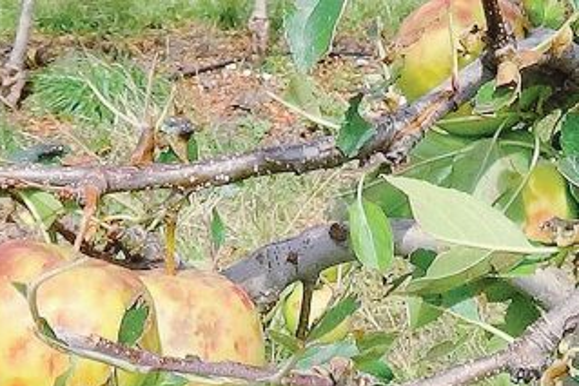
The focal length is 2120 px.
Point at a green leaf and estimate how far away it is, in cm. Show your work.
Position in the image: (463, 218)
Edge pixels: (387, 180), (552, 252)
Size in the image = √((552 − 387)² + (252 − 180)²) = 180 px
Actual size ≈ 6.9 cm
Depth = focal length × actual size ÷ size in the image = 2120 × 6.9 ÷ 180 = 81.3 cm
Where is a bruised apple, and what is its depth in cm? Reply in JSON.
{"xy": [26, 356], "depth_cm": 76.8}
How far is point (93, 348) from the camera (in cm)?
69.8
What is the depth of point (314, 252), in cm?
97.8
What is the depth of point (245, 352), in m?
0.806
